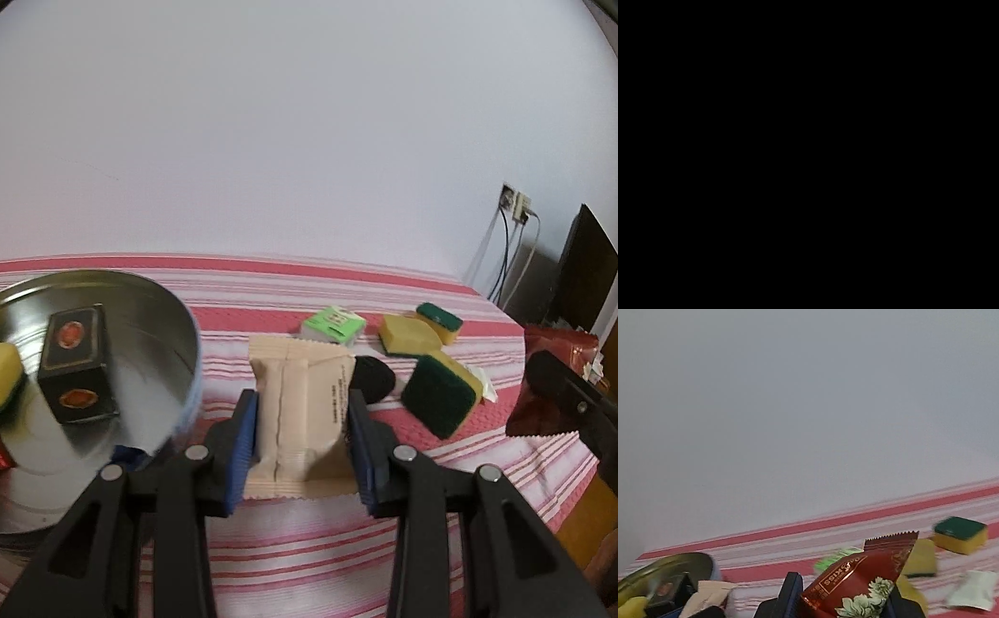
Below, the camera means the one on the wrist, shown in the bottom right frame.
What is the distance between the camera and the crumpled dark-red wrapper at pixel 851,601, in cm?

About 9.3 centimeters from the camera.

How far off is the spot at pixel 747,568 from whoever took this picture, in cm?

Around 39.2 centimeters.

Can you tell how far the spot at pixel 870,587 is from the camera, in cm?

Roughly 9.6 centimeters from the viewpoint.

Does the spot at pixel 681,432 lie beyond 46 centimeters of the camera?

yes

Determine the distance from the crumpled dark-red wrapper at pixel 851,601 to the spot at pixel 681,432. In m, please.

The distance is about 0.603 meters.

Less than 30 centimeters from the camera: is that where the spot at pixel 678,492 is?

no

